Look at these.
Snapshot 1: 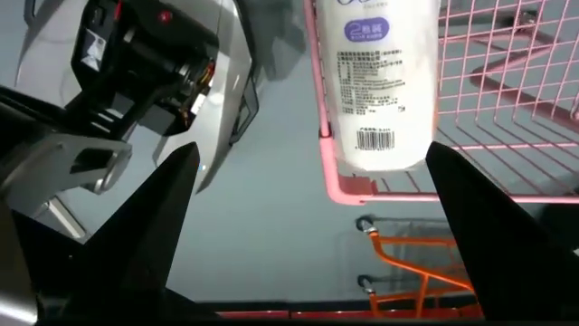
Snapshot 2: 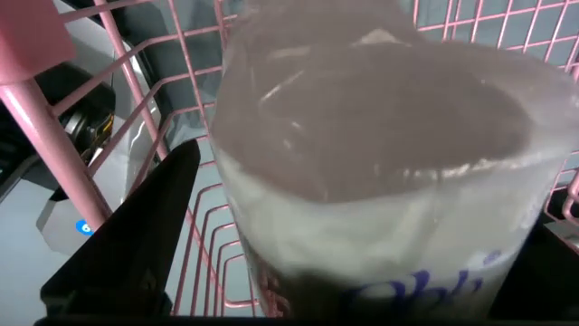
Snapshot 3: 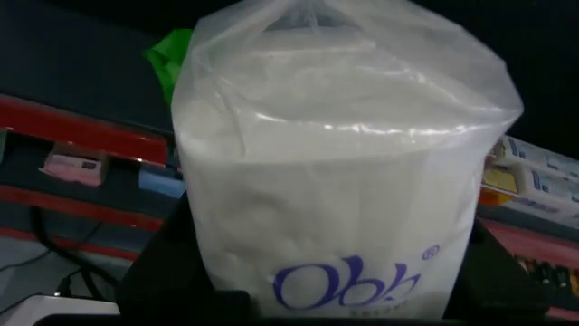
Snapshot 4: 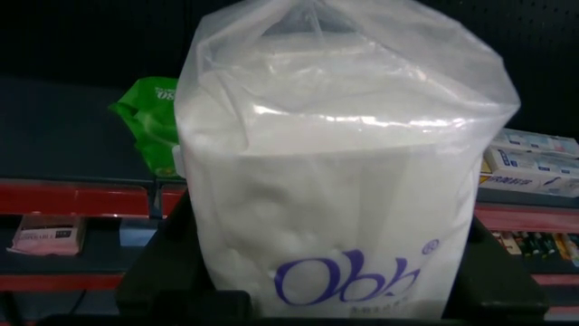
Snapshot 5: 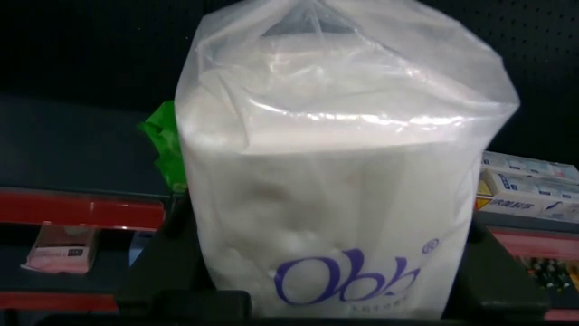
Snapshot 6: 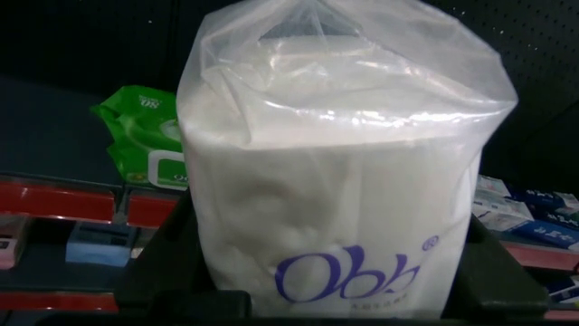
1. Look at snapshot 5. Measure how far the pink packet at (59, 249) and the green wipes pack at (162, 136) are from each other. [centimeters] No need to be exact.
approximately 57 cm
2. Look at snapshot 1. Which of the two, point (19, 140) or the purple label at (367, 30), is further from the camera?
point (19, 140)
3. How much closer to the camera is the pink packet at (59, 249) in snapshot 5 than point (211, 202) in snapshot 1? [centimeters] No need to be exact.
62 cm
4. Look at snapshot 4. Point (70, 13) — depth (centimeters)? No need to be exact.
approximately 43 cm
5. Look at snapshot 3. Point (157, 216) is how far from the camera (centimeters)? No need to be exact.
approximately 70 cm
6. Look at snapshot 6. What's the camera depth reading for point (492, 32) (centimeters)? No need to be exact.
approximately 53 cm
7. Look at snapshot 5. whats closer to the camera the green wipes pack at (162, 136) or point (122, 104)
the green wipes pack at (162, 136)
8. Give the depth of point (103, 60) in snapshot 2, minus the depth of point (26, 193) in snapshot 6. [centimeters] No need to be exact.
20 cm
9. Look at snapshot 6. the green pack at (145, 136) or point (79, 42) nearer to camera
the green pack at (145, 136)
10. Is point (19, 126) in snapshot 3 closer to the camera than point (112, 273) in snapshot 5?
yep
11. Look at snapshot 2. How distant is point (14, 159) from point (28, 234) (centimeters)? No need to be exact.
approximately 48 cm
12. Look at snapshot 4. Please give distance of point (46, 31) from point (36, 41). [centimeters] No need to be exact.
approximately 2 cm
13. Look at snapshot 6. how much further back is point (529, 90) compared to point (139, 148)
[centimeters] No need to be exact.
approximately 34 cm
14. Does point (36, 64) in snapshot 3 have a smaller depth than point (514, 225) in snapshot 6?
yep
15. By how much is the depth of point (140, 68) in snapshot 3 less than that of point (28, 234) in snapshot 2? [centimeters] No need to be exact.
57 cm
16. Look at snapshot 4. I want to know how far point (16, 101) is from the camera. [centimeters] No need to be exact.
approximately 36 cm
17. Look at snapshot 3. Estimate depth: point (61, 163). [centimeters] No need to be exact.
approximately 66 cm
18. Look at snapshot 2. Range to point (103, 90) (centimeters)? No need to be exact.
approximately 55 cm
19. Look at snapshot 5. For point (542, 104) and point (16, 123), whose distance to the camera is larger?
point (542, 104)
